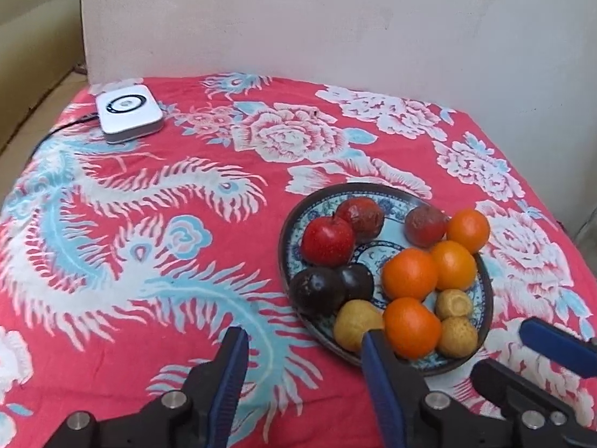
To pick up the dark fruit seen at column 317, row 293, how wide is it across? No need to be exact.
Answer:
3cm.
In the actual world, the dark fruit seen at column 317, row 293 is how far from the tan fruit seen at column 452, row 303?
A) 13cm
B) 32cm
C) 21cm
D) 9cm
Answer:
D) 9cm
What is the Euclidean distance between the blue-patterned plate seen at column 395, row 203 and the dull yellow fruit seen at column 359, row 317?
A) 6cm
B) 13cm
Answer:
B) 13cm
